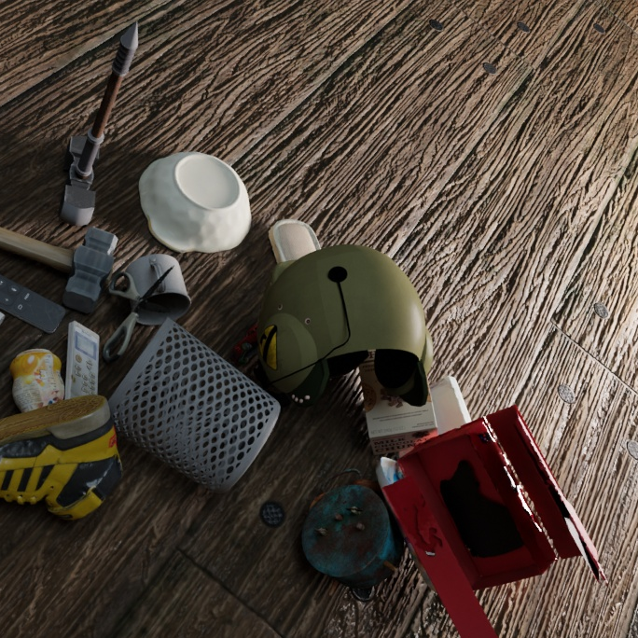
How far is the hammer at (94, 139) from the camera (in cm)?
115.0
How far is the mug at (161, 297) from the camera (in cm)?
118.0
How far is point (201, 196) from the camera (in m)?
1.31
